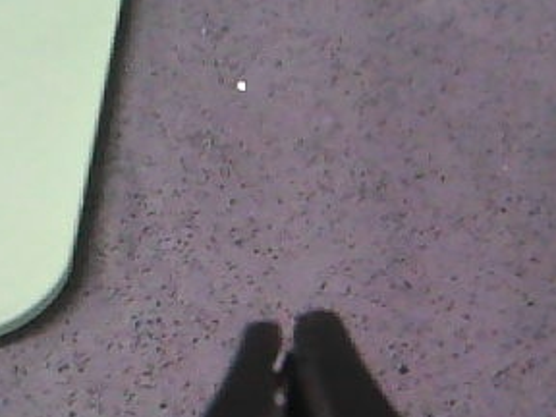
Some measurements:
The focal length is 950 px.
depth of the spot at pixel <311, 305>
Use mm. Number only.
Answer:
354
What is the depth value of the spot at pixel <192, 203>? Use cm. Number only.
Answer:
39.0
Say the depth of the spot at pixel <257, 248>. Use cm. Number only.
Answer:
37.3
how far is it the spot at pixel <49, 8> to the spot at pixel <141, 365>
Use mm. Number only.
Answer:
220
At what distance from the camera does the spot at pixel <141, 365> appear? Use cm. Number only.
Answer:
33.9
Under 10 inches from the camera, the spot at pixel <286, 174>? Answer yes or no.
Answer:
No
